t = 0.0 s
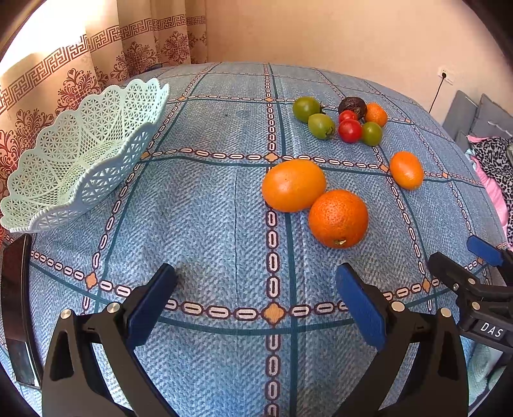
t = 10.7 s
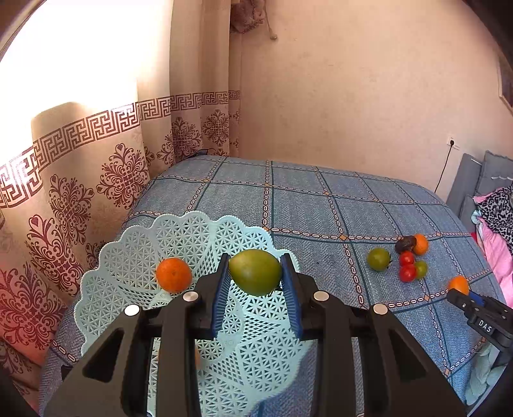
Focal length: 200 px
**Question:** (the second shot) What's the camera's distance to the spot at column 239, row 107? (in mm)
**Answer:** 963 mm.

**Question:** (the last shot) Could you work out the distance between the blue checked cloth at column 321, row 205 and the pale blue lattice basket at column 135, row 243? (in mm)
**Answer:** 310 mm.

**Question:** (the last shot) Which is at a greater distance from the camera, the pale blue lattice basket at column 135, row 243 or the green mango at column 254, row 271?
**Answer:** The pale blue lattice basket.

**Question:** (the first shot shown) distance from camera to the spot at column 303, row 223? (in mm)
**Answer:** 136 mm.

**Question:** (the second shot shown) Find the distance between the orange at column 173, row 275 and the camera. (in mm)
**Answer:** 181 mm.

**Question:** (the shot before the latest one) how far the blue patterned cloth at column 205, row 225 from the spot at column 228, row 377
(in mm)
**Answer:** 100 mm.

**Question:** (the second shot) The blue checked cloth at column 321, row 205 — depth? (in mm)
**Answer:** 355 mm.

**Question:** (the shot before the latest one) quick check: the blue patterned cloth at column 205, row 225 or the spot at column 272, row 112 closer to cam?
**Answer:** The blue patterned cloth at column 205, row 225.

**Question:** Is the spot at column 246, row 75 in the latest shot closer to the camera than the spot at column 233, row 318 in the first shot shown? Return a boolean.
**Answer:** False

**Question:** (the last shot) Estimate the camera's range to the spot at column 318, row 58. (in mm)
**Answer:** 776 mm.

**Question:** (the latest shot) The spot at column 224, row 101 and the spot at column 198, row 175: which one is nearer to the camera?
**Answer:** The spot at column 198, row 175.

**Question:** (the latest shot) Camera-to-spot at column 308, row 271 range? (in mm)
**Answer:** 232 mm.

